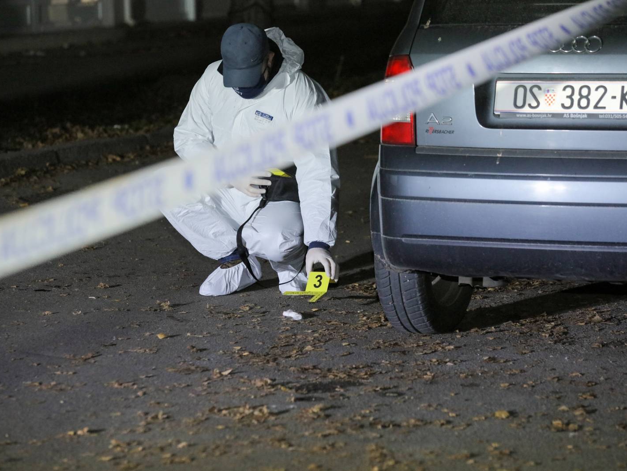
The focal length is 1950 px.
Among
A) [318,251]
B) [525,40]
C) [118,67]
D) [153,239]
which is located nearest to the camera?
[525,40]

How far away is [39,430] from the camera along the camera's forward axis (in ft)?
22.2

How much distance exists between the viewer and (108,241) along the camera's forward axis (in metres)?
12.6

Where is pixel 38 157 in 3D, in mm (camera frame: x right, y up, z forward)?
(-2406, 685, 17050)

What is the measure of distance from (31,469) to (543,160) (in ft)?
7.68

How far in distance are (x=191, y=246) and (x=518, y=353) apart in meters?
4.34

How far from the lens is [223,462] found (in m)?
6.17

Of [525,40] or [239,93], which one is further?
[239,93]

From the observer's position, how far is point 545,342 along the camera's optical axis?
8750 mm

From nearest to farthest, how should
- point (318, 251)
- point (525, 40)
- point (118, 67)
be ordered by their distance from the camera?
point (525, 40) → point (318, 251) → point (118, 67)

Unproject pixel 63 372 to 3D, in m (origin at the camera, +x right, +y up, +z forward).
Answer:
(-1.02, -0.56, 7.97)

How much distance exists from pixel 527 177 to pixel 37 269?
15.3 feet

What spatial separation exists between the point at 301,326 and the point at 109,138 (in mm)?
9767

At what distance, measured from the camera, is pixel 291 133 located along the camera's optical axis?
876 centimetres

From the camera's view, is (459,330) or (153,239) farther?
(153,239)

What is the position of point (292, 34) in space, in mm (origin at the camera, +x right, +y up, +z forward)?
(-531, 5030, 48880)

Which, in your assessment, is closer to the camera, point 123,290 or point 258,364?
point 258,364

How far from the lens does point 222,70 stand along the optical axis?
32.9 feet

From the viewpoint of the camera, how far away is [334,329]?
9117mm

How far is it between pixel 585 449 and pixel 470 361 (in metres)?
1.88

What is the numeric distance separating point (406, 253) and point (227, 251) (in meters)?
2.69

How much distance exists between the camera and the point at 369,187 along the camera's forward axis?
16044 millimetres

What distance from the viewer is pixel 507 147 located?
7.48 m
